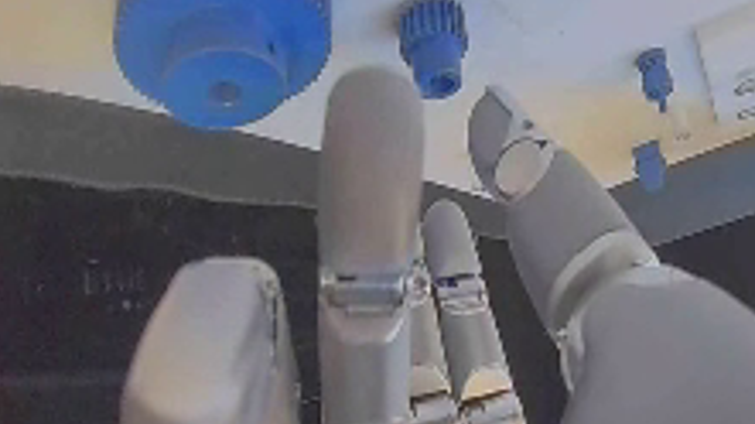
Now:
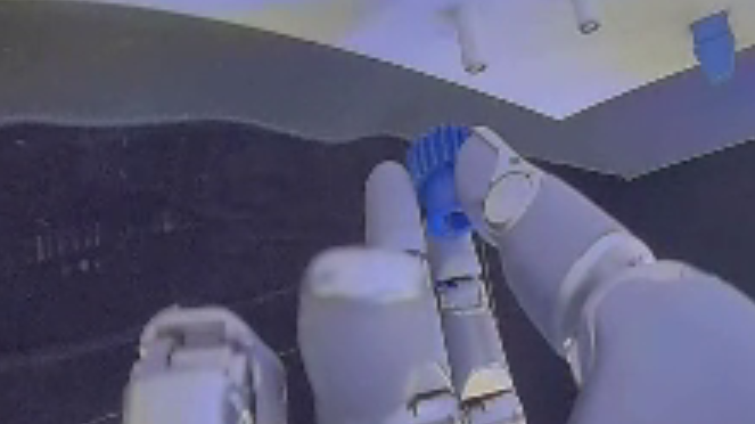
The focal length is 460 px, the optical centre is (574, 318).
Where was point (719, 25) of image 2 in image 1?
[652, 149]
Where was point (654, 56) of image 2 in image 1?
[604, 171]
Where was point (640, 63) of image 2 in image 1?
[594, 176]
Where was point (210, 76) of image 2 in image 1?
[290, 178]
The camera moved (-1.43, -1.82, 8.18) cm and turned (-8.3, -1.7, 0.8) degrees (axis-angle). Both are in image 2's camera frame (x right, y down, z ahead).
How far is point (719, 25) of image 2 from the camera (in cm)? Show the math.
Match in image 1: (652, 149)
Lens distortion: too large to triangulate
Estimated depth: about 20.4 cm
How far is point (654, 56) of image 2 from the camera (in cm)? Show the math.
Match in image 1: (604, 171)
Lens distortion: too large to triangulate
Estimated depth: about 24.9 cm
